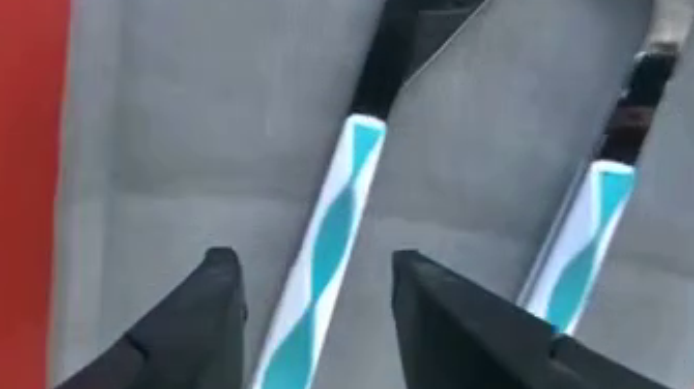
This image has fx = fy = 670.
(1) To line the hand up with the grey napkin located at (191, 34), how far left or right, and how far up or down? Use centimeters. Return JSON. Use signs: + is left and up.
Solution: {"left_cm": 2.3, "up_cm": 3.6}
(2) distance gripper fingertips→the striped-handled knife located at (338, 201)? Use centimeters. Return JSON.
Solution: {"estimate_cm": 1.3}
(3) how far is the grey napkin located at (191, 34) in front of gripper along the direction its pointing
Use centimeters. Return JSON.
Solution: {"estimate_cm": 1.4}
